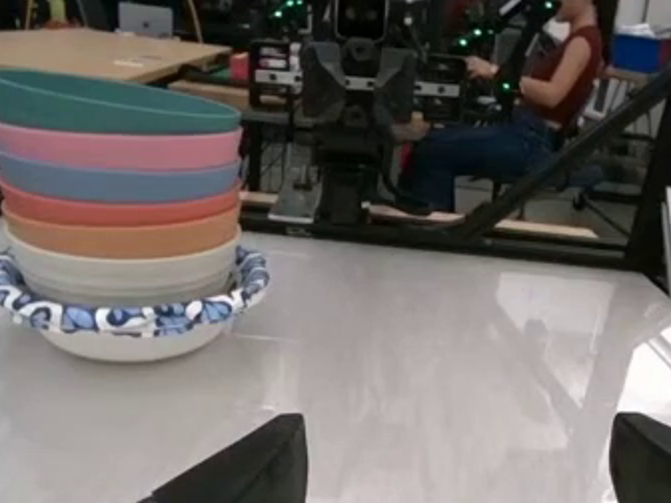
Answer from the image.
> Looking at the image, is the blue-patterned bowl seen at (150, 334) situated on the gripper's left or right?
In the photo, the blue-patterned bowl seen at (150, 334) is found to the left of the gripper.
> How far is the green bowl seen at (48, 100) from the fingertips, broken down into sideways, up-down and forward-back?
The fingertips will meet the green bowl seen at (48, 100) after a gripper-frame move of 8.4 in left, 2.2 in up and 11.7 in forward.
> On which side, left or right, of the fingers is the orange bowl seen at (182, 238)?
To center on the orange bowl seen at (182, 238), the arm must translate left.
> What's the distance to the orange bowl seen at (182, 238) from the camera position?
From the viewpoint of this photo, the orange bowl seen at (182, 238) is 16.7 in away.
> How much reach is still needed along the approach axis to get level with the blue-patterned bowl seen at (150, 334)?
Along the tool axis, the blue-patterned bowl seen at (150, 334) sits beyond the tool tip by 11.9 in.
